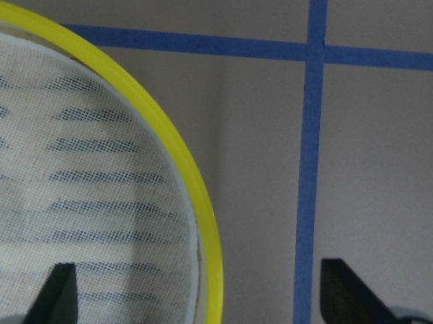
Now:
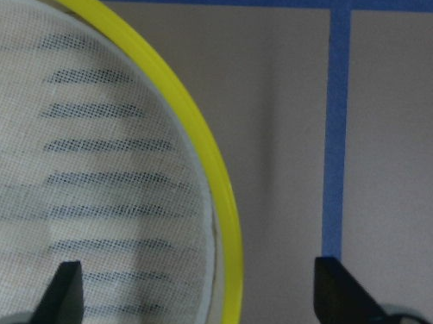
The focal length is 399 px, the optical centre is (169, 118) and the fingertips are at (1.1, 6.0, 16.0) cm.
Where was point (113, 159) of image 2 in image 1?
[111, 190]
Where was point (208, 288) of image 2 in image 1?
[191, 309]
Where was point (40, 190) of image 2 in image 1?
[44, 215]
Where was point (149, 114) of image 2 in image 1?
[145, 150]
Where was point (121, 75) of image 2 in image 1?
[121, 115]
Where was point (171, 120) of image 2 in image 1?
[164, 156]
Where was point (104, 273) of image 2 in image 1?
[98, 293]
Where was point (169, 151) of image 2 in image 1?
[161, 183]
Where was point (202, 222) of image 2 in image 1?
[188, 249]
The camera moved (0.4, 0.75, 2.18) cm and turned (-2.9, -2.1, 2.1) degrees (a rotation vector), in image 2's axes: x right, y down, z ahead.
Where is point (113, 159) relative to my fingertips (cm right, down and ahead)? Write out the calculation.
In image 1: (111, 190)
Lens distortion: small
With the camera's turn undone = (111, 190) rotated by (2.9, 2.1, -2.1) degrees = (129, 171)
Parallax in x = 129 − 113 = 16 px
Pixels from centre = 129 − 169 = -40 px
Depth = (focal length × move right − pixels from centre × move ahead) / parallax = (399 × 0.4 − (-40) × 2.18) / 16 = (159.6 − (-87.2)) / 16 = 246.8 / 16 = 15.4 cm
Right of the camera = (x − centre x) × depth / focal length = (113 − 169) × 15.4 / 399 = -2.2 cm
Down from the camera = (y − centre y) × depth / focal length = (159 − 118) × 15.4 / 399 = 1.6 cm
From the fingertips = (right, down, depth) − fingertips = (-2.2, 1.6, 15.4) − (1.1, 6.0, 16.0) = (-3.3, -4.4, -0.6) cm
Between the fingers? no
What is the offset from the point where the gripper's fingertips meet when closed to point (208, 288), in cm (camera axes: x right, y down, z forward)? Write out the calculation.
In image 1: (191, 309)
Lens distortion: small
With the camera's turn undone = (191, 309) rotated by (2.9, 2.1, -2.1) degrees = (212, 284)
Parallax in x = 212 − 208 = 4 px, too small to triangulate
Depth ≈ 15.9 cm
Right of the camera = (x − centre x) × depth / focal length = (208 − 169) × 15.9 / 399 = 1.6 cm
Down from the camera = (y − centre y) × depth / focal length = (288 − 118) × 15.9 / 399 = 6.8 cm
From the fingertips = (right, down, depth) − fingertips = (1.6, 6.8, 15.9) − (1.1, 6.0, 16.0) = (0.5, 0.8, -0.1) cm
Between the fingers? yes
